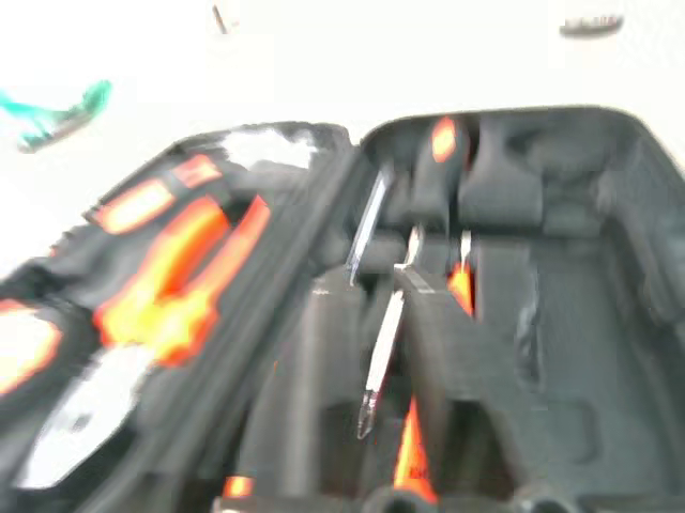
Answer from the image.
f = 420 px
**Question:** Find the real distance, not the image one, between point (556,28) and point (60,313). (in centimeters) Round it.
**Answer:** The distance is about 45 centimeters.

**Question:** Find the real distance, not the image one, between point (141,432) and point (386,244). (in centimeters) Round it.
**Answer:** The distance is about 11 centimeters.

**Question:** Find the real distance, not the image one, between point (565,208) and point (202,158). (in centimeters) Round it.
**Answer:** The distance is about 20 centimeters.

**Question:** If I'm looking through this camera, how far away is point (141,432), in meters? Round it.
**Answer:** Maybe 0.12 meters.

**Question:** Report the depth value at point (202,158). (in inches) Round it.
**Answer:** About 10 inches.

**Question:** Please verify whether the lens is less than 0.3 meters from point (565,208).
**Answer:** Yes

